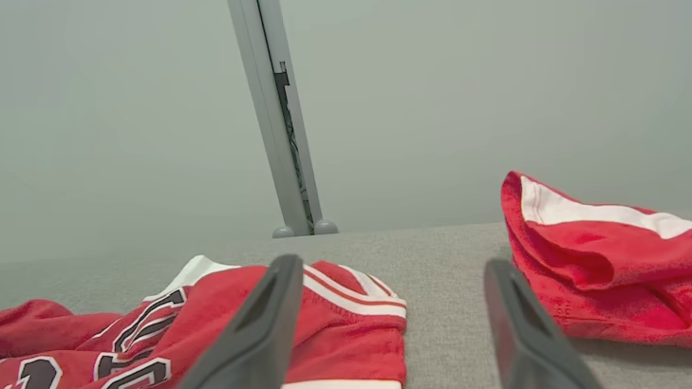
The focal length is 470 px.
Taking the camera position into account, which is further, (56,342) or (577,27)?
(577,27)

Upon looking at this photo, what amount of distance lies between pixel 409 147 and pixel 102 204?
54.8 centimetres

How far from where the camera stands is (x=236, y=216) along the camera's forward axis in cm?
84.0

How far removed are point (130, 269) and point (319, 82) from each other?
394mm

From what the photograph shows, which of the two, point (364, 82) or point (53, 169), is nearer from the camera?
point (364, 82)

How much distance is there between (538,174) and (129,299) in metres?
0.588

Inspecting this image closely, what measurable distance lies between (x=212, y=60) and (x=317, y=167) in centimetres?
22.0

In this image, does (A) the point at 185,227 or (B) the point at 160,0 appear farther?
(A) the point at 185,227

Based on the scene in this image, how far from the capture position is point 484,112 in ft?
2.318

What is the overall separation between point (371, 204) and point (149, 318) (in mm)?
536

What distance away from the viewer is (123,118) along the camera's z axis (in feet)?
2.640

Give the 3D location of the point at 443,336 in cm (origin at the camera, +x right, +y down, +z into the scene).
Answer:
(6.3, 9.2, 29.2)

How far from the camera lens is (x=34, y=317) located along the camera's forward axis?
1.013 feet

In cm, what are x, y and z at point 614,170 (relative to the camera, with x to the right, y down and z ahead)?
(41.7, -4.0, 69.7)

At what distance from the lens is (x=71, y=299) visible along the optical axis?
43.5 centimetres

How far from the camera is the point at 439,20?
674 mm

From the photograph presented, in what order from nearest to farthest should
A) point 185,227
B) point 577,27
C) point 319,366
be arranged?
1. point 319,366
2. point 577,27
3. point 185,227

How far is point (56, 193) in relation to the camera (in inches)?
34.78

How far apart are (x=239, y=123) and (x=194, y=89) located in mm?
81

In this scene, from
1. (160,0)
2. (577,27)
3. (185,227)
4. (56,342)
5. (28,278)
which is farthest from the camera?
(185,227)

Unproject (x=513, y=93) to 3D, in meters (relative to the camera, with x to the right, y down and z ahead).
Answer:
(0.246, -0.150, 0.689)

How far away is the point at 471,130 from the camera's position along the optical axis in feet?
2.363

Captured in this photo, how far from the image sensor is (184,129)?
0.794 meters
